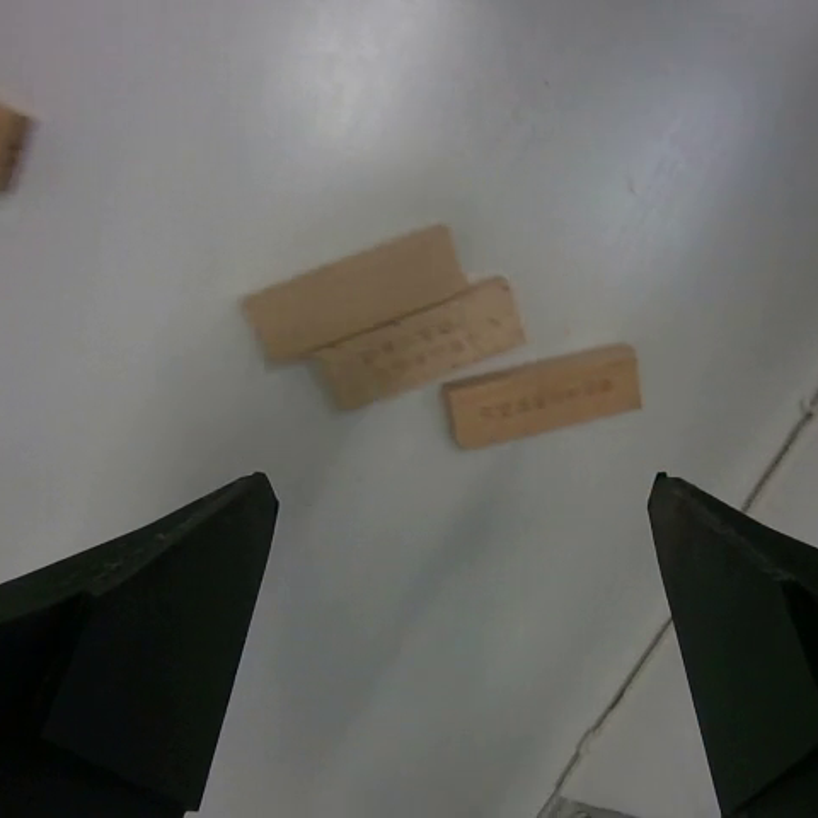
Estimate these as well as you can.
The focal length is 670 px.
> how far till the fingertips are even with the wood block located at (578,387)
around 3.5 inches
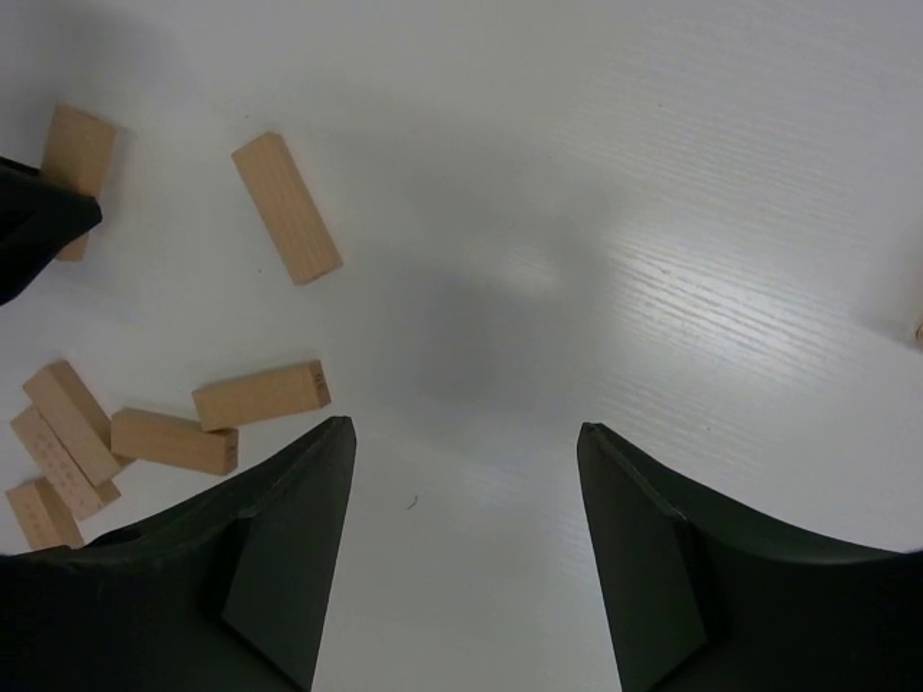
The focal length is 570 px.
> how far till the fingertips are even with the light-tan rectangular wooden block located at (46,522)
around 2.9 inches
